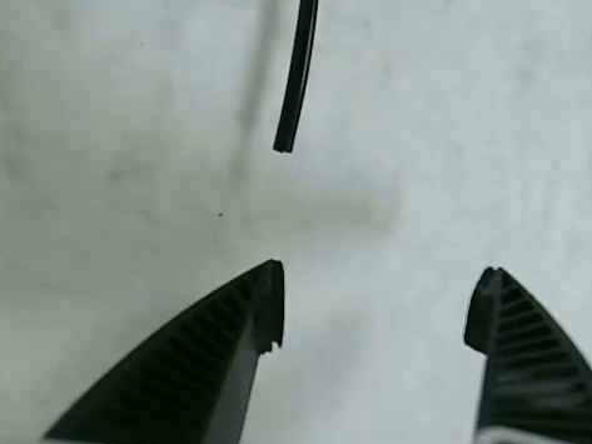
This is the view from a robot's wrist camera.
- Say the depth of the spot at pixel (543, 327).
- Depth: 106 mm.
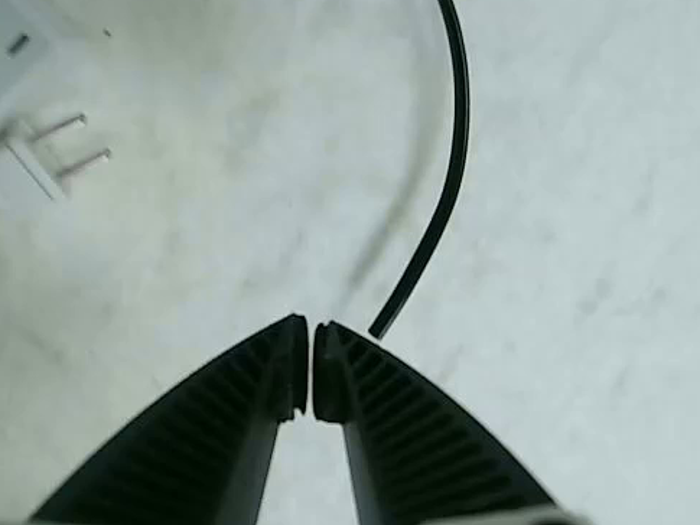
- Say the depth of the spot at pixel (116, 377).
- Depth: 218 mm.
